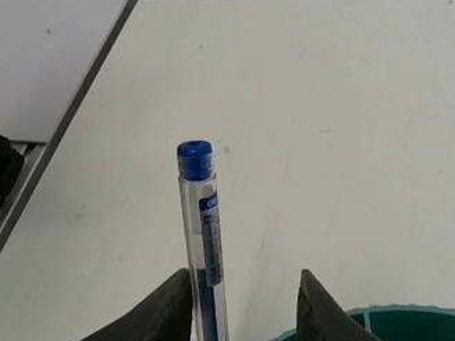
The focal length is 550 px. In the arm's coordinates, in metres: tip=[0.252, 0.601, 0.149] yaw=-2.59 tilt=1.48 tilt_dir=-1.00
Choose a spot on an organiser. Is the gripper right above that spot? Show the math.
Organiser: pixel (447, 326)
Where the gripper would land: (243, 283)
Gap right in the picture ≈ 0.055 m
Gap up in the picture ≈ -0.003 m
Picture right, in the arm's axes = (cos(yaw), sin(yaw)) = (cos(-2.59), sin(-2.59)) = (-0.852, -0.524)
Picture up, in the arm's axes = (-sin(yaw), cos(yaw)) = (0.524, -0.852)
Move = gap right × picture right + gap up × picture up = 0.055 × (-0.852, -0.524) + (-0.003) × (0.524, -0.852) = (-0.048, -0.026) m
Goal = tip + move = (0.252, 0.601) + (-0.048, -0.026) = (0.204, 0.575) m
Distance to move = √((-0.048)² + (-0.026)²) = 0.055 m
Lined up (within 0.02 m)? 0.055 ≥ 0.02, so no
